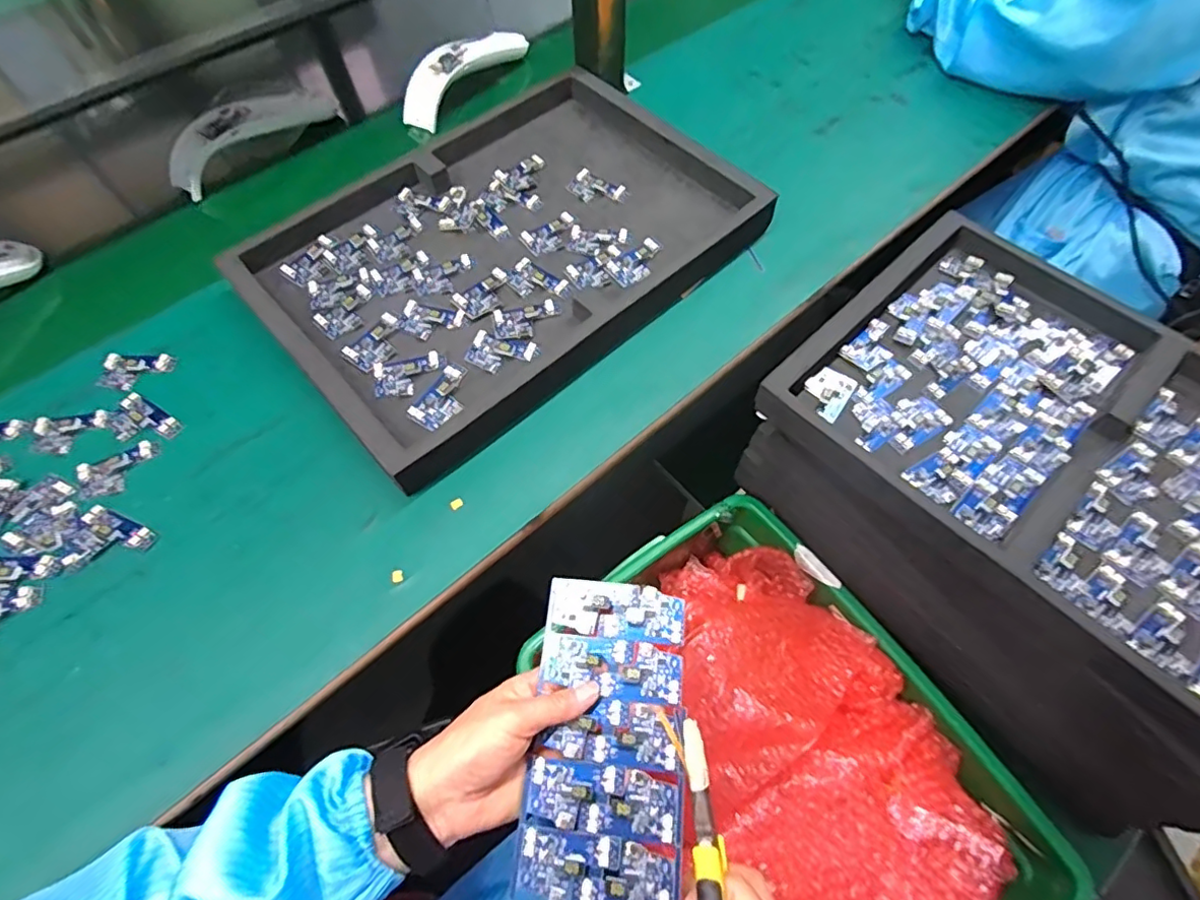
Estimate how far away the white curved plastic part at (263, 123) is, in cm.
62.2
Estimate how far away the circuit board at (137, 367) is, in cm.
48.9
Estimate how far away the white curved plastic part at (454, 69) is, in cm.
67.2
